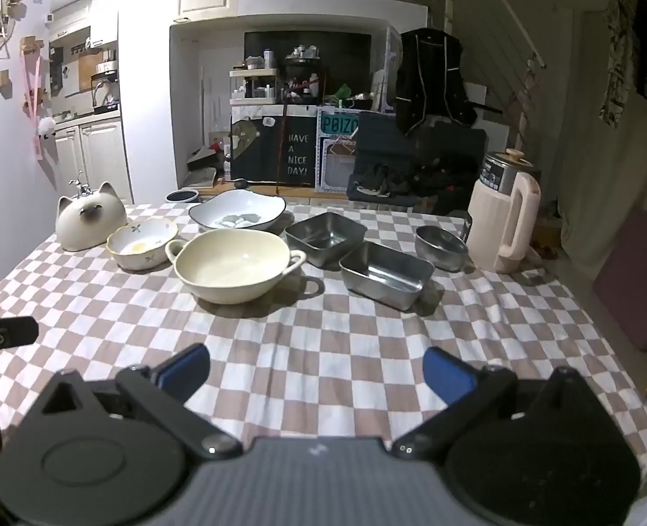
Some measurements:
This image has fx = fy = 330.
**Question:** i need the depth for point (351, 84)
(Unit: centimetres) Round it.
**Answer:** 212

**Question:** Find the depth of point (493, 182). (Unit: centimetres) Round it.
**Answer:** 50

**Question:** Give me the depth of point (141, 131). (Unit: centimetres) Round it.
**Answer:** 193

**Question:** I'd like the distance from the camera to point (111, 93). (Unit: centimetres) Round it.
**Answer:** 197

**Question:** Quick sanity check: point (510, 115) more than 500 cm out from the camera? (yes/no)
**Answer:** no

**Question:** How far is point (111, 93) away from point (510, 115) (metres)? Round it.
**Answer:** 3.04

